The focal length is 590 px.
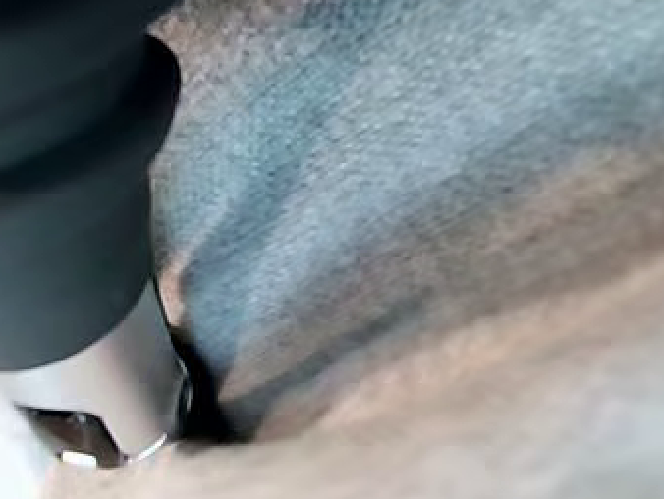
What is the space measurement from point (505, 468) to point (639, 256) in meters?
0.037

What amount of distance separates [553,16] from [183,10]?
0.056m

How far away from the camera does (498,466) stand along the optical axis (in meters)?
0.090

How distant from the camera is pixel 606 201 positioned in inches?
3.95

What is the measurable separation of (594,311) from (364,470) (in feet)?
0.136

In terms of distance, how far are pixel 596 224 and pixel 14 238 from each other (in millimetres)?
84

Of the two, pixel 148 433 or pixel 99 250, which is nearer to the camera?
pixel 99 250

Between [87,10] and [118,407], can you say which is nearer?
[87,10]

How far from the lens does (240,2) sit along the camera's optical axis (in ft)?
0.243

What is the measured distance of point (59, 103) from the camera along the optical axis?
0.055 m

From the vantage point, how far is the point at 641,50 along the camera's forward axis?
3.84 inches

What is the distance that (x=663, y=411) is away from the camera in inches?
3.36

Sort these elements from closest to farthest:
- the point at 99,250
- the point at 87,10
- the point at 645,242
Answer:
the point at 87,10
the point at 99,250
the point at 645,242

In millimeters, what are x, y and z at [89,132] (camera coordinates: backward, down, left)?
(-59, -12, 25)

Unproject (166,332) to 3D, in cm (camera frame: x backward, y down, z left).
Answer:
(-9.8, 1.4, 2.7)

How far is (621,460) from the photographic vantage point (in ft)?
0.278

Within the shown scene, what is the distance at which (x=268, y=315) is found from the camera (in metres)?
0.101

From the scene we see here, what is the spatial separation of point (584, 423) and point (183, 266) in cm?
6.1

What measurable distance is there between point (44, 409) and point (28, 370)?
0.011 meters

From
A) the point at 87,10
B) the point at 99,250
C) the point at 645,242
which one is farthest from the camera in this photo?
the point at 645,242

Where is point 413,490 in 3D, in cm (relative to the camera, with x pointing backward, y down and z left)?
(-9.3, 3.4, -1.1)

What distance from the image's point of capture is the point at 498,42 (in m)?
0.092
